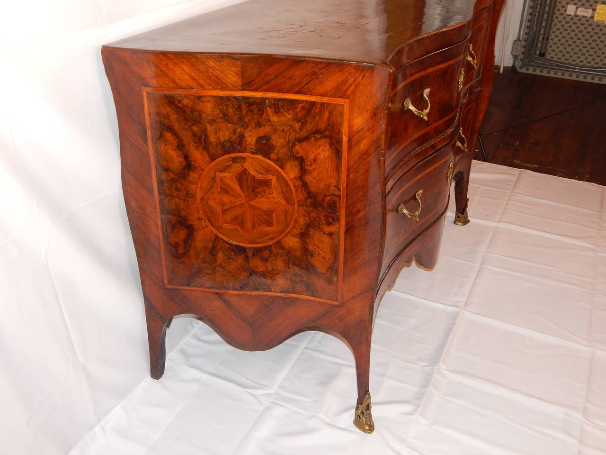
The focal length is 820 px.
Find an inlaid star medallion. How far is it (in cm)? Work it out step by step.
Location: (247, 199)
Endpoints: (203, 173), (289, 226)
Span in the image = √((289 − 203)² + (226 − 173)²) = 101 px
Actual span ≈ 21.4 cm
Depth = focal length × actual span / span in the image = 820 × 21.4 / 101 = 173.7 cm
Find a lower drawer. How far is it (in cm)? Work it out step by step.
Location: (416, 201)
Endpoints: (382, 270), (450, 144)
Span in the image = √((450 − 382)² + (270 − 144)²) = 143 px
Actual span ≈ 34.8 cm
Depth = focal length × actual span / span in the image = 820 × 34.8 / 143 = 199.6 cm
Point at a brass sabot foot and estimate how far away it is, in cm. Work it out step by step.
Location: (364, 415)
Endpoints: (365, 432), (366, 392)
Span in the image = √((366 − 365)² + (432 − 392)²) = 40 px
Actual span ≈ 9.6 cm
Depth = focal length × actual span / span in the image = 820 × 9.6 / 40 = 196.8 cm
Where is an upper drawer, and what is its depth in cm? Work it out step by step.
Location: (424, 101)
Endpoints: (385, 171), (465, 40)
Span in the image = √((465 − 385)² + (171 − 40)²) = 153 px
Actual span ≈ 34.3 cm
Depth = focal length × actual span / span in the image = 820 × 34.3 / 153 = 183.8 cm
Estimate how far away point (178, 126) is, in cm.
168.3
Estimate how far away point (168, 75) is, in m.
1.639
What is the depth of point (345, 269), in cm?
177.6
